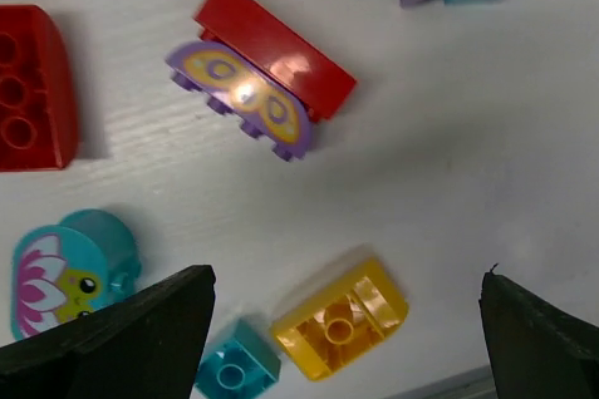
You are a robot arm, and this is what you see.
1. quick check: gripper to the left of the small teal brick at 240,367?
No.
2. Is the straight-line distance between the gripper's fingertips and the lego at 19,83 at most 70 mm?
No.
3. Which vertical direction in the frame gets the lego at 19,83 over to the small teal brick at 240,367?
down
